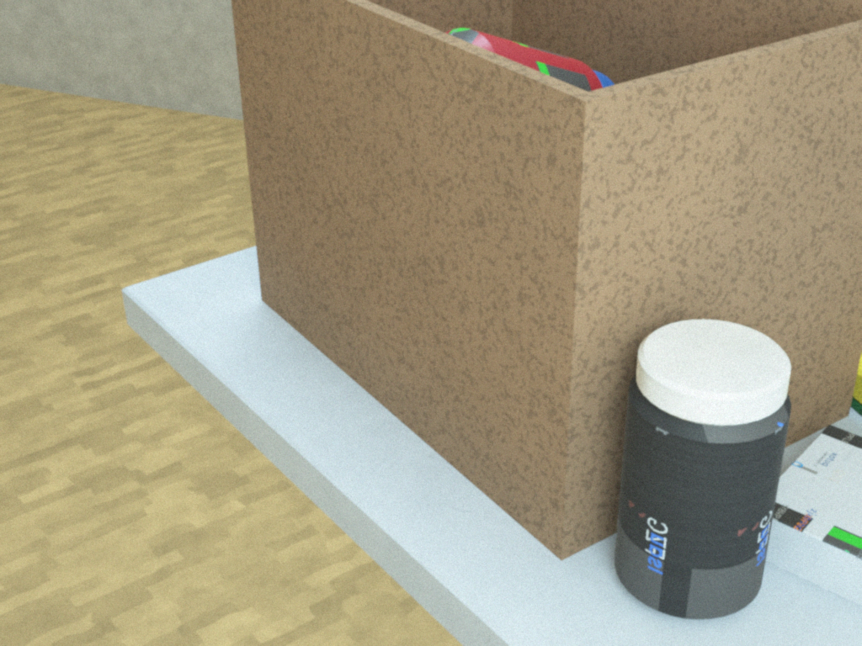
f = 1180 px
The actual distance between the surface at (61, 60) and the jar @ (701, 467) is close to 368.8 cm.
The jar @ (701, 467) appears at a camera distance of 45.9 cm.
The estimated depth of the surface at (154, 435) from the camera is 219.8 cm.
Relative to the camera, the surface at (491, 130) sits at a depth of 48.4 cm.
